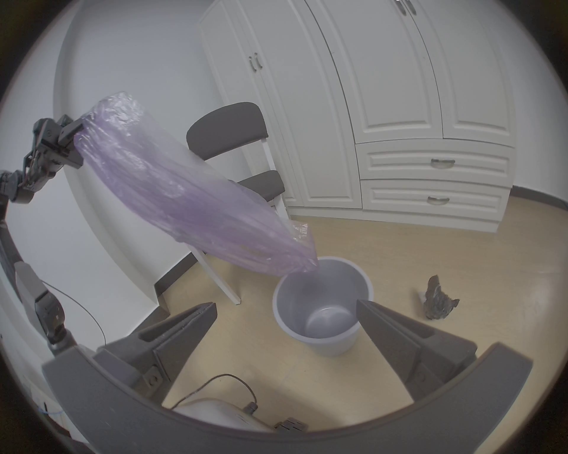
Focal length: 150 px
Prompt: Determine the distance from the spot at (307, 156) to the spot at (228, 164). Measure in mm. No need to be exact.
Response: Around 739 mm, point to point.

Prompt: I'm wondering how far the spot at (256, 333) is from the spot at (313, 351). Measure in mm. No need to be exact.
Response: Roughly 222 mm in a straight line.

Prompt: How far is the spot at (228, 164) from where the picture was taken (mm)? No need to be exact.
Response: 1214 mm.

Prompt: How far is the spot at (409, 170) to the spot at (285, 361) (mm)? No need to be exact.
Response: Roughly 897 mm in a straight line.

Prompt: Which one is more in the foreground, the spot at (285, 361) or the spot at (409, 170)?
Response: It's the spot at (285, 361).

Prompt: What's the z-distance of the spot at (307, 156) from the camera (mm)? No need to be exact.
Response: About 819 mm.

